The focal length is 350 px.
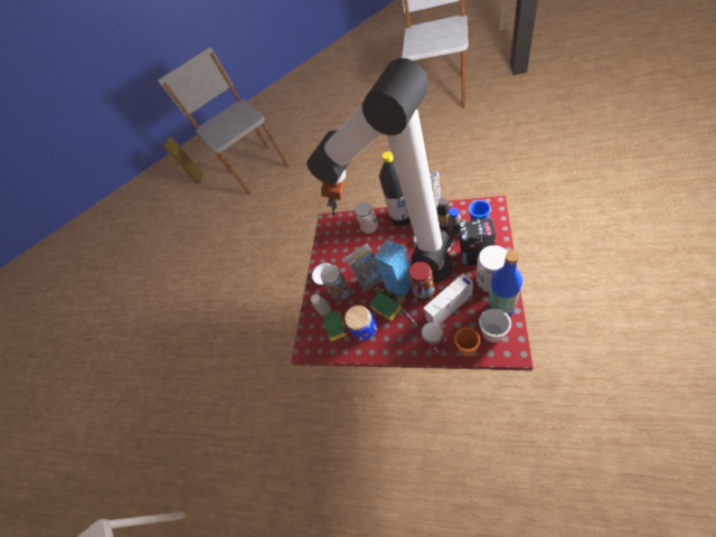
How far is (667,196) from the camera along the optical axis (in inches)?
73.62

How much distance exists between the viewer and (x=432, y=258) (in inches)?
40.90

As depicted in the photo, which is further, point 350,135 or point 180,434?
point 180,434

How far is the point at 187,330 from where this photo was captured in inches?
88.49

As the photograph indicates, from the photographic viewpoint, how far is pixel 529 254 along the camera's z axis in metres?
1.90

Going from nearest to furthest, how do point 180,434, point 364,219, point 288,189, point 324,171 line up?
point 324,171
point 364,219
point 180,434
point 288,189

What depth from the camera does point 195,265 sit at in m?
2.53

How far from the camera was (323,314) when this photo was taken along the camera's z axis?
1.19 meters

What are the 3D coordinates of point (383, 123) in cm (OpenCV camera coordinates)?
(4.9, -28.3, 67.6)

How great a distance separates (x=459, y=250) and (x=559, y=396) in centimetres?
89.4

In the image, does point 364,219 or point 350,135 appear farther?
point 364,219

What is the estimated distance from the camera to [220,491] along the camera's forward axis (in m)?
1.69

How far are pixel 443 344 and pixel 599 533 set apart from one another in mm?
1021

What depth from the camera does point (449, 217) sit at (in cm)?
116.9

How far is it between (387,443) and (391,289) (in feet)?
2.86

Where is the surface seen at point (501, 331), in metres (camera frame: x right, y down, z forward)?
(0.424, 0.187, 1.020)

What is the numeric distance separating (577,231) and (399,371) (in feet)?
4.08

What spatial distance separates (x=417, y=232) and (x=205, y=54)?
2.27 meters

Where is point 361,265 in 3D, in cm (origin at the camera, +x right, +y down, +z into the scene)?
(1.2, -0.9, 109.0)

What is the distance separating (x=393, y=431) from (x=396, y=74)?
1.51 m

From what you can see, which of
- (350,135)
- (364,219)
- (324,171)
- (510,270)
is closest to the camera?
(350,135)

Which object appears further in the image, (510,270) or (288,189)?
(288,189)

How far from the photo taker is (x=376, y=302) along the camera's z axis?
44.98 inches
